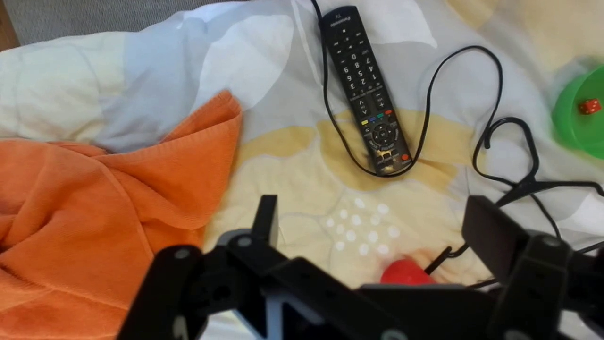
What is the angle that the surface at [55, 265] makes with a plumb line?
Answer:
39 degrees
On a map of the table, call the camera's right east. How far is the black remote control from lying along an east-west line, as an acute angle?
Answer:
67 degrees
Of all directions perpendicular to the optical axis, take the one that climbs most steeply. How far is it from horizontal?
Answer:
13 degrees
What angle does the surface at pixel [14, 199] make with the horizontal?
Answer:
37 degrees
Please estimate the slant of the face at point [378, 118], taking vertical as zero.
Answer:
88 degrees
